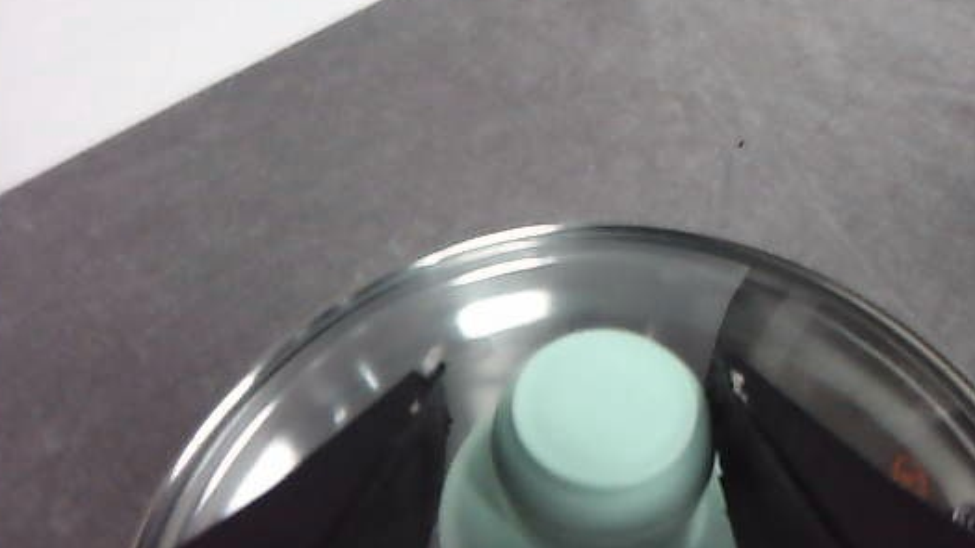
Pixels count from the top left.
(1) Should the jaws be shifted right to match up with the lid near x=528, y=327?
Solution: no
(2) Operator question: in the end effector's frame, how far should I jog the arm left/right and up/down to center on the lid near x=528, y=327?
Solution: left by 1.3 centimetres / down by 3.0 centimetres
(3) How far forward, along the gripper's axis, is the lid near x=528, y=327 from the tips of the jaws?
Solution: around 6.7 centimetres
